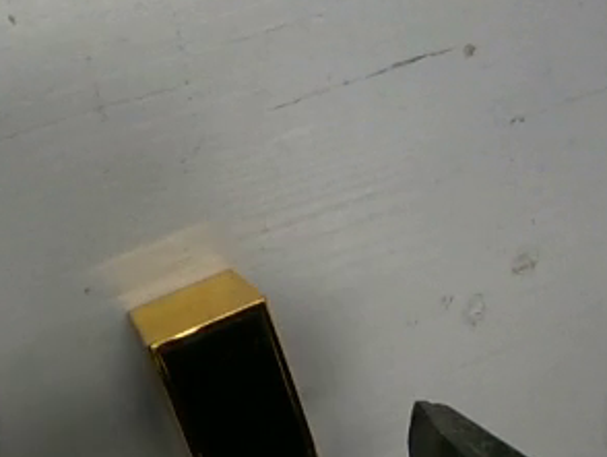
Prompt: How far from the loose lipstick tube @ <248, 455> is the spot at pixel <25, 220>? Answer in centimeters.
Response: 6.0

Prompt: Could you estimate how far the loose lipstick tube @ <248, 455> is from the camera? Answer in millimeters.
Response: 146

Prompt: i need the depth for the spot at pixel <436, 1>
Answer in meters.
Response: 0.169

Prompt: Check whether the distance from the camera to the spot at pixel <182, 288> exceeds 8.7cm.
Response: yes

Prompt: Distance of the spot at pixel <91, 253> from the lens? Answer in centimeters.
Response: 15.3

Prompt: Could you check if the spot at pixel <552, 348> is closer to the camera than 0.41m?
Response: yes

